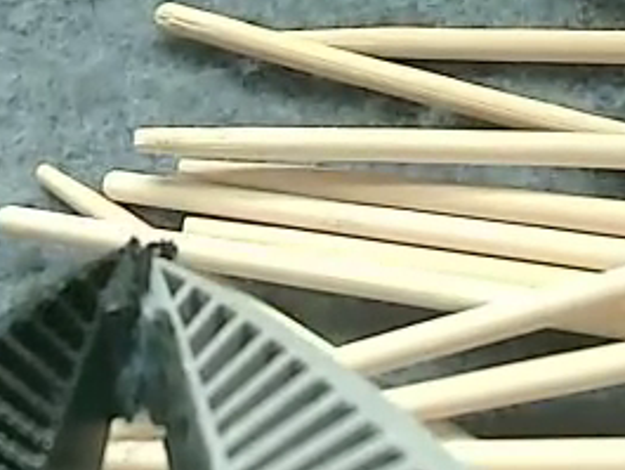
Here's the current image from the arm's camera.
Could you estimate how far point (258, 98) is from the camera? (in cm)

19.5

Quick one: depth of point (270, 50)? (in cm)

19.2

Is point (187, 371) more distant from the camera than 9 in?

No.

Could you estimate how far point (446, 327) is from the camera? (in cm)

16.9

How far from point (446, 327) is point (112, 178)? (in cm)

6.5

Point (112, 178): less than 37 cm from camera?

Yes.

